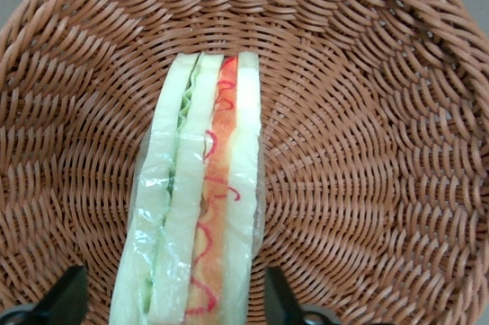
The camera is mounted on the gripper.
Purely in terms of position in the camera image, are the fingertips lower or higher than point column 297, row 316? Higher.
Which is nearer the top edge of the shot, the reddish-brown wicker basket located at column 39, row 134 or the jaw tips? The reddish-brown wicker basket located at column 39, row 134.
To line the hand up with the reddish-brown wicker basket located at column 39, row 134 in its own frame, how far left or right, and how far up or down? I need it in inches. Left: 3.4 in; up: 2.5 in.
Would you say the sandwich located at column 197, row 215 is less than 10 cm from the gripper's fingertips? Yes.
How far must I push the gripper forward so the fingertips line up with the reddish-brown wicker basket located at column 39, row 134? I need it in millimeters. 55 mm.
